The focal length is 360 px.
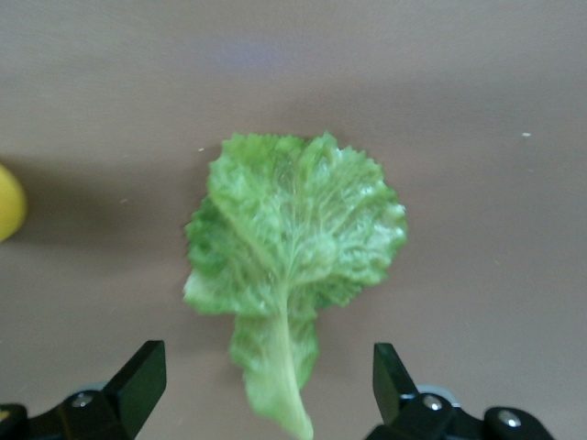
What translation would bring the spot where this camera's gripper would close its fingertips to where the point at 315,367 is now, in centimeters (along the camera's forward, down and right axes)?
(7.7, 3.9, 2.4)

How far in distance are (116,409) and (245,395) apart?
0.147m

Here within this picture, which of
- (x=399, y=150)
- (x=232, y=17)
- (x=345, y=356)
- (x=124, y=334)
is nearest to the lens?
(x=232, y=17)

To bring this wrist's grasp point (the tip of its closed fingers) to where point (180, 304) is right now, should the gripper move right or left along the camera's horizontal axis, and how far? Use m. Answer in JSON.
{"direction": "left", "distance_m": 0.058}

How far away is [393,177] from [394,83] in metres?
0.048

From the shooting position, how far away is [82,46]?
0.508ft

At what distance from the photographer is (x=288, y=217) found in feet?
0.572

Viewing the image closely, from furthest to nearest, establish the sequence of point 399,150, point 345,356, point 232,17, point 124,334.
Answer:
point 345,356
point 124,334
point 399,150
point 232,17

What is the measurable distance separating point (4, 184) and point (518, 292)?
0.299m

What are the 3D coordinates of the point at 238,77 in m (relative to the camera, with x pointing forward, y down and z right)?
(0.166, -0.068, -0.027)

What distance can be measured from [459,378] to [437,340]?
0.043m

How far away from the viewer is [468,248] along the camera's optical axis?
215mm

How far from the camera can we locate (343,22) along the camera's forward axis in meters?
0.161

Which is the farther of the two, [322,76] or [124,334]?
[124,334]

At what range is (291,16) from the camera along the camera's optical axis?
0.159 metres

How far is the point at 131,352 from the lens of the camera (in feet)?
0.722

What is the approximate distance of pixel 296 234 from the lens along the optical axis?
0.177 metres

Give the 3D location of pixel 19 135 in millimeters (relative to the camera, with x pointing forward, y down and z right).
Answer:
(166, -41, -130)

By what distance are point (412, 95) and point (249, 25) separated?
0.279ft

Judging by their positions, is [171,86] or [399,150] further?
[399,150]

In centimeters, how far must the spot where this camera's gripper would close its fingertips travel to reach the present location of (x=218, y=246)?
6.1

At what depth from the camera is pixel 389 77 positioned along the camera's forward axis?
173mm

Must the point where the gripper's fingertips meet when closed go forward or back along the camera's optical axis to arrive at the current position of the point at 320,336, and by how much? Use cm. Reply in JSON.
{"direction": "forward", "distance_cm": 6.6}

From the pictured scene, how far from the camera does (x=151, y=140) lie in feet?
0.567

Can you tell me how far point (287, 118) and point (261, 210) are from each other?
4.8 cm

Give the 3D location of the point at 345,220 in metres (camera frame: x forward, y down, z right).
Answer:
(0.184, 0.000, 0.026)

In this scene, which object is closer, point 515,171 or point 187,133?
point 187,133
